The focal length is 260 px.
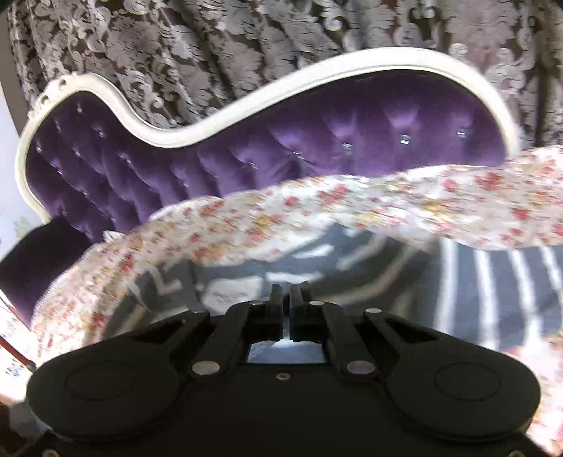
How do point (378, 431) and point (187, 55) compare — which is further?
point (187, 55)

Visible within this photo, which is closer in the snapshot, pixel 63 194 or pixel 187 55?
pixel 187 55

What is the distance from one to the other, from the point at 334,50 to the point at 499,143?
1.024 ft

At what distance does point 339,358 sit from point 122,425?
0.053 m

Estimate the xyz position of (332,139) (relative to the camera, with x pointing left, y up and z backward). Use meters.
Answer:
(-0.074, 0.144, -0.394)

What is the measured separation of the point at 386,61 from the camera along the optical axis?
32.1 cm

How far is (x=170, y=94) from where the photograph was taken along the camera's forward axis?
514 millimetres

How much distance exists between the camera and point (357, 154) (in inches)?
15.38

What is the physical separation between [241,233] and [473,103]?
0.421m

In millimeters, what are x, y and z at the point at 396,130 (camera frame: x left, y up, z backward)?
(-168, 151, -353)

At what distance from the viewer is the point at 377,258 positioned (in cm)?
24.2

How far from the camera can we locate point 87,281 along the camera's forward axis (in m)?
0.439

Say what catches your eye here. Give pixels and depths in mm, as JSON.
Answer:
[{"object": "floral sheet", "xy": [282, 211], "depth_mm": 399}, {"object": "blurred cardigan", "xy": [493, 281], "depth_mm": 171}]

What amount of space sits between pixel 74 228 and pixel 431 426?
0.870 metres

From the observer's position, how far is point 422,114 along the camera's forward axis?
0.328m

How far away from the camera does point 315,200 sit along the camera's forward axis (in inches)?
15.44

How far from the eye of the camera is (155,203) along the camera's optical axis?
1.990 feet

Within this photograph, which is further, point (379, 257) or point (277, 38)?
point (277, 38)
